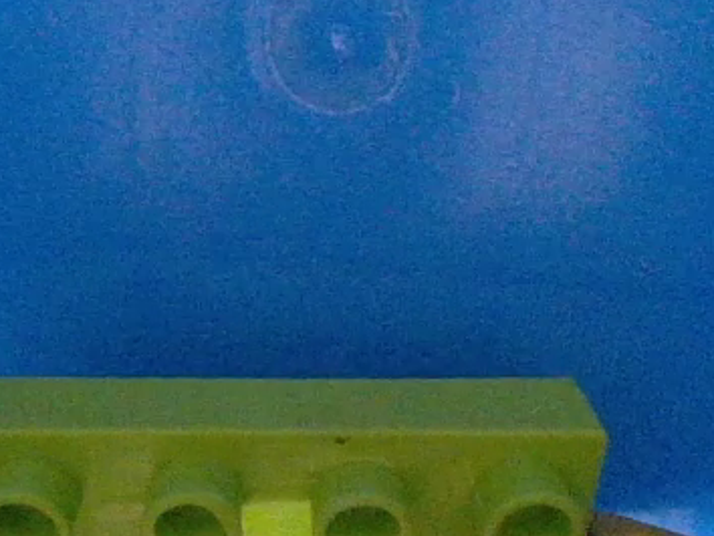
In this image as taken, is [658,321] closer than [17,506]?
No

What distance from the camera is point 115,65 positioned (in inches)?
3.37

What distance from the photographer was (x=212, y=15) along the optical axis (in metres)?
0.084

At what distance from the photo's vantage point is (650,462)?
0.101 m

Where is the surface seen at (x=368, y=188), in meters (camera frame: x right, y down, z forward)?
(0.001, -0.009, 0.091)

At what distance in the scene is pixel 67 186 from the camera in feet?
0.295

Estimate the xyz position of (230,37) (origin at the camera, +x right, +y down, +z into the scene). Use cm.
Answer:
(-1.4, -2.5, 8.5)

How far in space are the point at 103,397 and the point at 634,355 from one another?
0.061 meters

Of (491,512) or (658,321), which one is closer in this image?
(491,512)

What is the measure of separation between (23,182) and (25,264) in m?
0.010

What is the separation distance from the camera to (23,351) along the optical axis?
3.80 inches

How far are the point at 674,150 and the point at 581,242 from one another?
14 mm

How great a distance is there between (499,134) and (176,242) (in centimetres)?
3.9

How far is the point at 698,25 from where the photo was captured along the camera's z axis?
8.5 cm

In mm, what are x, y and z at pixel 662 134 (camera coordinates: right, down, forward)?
(33, -14, 89)

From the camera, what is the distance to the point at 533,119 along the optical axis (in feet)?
0.290

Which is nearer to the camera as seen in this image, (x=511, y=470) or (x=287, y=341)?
(x=511, y=470)

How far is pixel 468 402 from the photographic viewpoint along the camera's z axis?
0.079 metres

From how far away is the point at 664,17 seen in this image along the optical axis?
85mm

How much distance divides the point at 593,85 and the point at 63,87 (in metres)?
0.058
